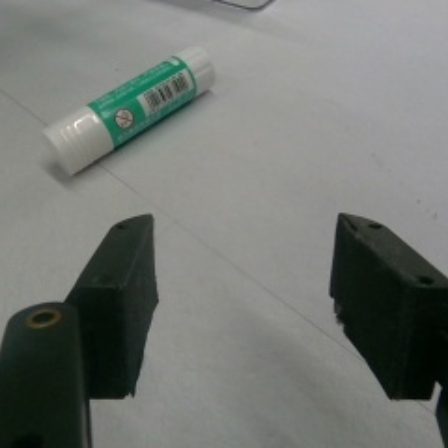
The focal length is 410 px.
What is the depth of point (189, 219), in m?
0.179
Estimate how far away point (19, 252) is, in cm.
18.0
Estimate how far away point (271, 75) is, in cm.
23.6
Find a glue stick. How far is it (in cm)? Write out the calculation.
Location: (133, 107)
Opposite edges: (56, 153), (210, 62)
Span in pixels = sqrt((210 - 56)**2 + (153 - 62)**2) = 179 px
Physical span ~ 9.5 cm
Depth = focal length * physical span / span in pixels = 410 * 9.5 / 179 = 21.8 cm
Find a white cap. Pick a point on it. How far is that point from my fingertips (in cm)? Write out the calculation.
Where the fingertips would meet: at (240, 254), depth ~ 11.2 cm
White cap: at (79, 135), depth ~ 19.2 cm
Ahead = object depth - fingertip depth = 19.2 - 11.2 = 8.0 cm
Right of the fingertips ~ -7.0 cm
Down from the fingertips ~ -5.1 cm
Total distance = sqrt(ahead**2 + right**2 + down**2) = sqrt(8.0**2 + (-7.0)**2 + (-5.1)**2) = 11.8 cm
